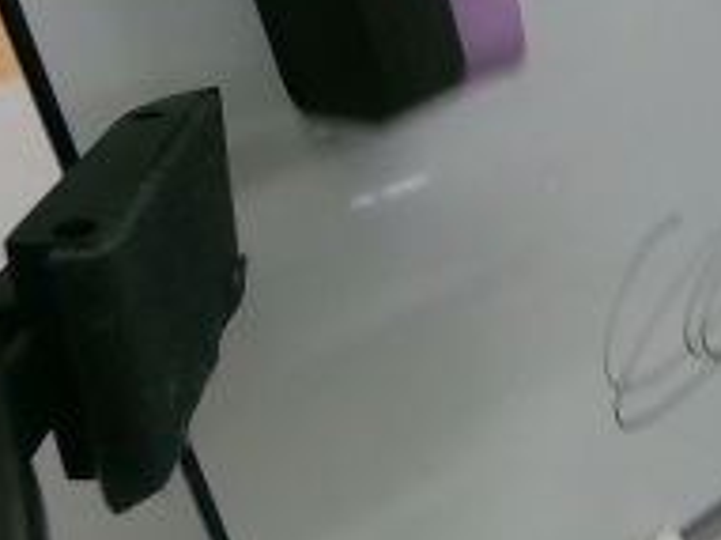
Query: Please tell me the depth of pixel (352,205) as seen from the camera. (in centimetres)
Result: The depth of pixel (352,205) is 18.0 centimetres.
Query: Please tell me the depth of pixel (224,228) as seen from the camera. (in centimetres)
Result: The depth of pixel (224,228) is 11.2 centimetres.
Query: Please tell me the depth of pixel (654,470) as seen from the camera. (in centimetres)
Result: The depth of pixel (654,470) is 24.0 centimetres.
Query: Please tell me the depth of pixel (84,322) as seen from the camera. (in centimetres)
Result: The depth of pixel (84,322) is 8.1 centimetres.
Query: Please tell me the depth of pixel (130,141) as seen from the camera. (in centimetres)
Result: The depth of pixel (130,141) is 9.9 centimetres.
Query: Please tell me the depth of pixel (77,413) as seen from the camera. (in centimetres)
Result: The depth of pixel (77,413) is 8.7 centimetres.
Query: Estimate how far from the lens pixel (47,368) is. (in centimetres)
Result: In this image, the depth of pixel (47,368) is roughly 8.4 centimetres.
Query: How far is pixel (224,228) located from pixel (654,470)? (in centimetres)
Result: The segment joining pixel (224,228) and pixel (654,470) has a length of 17.9 centimetres.
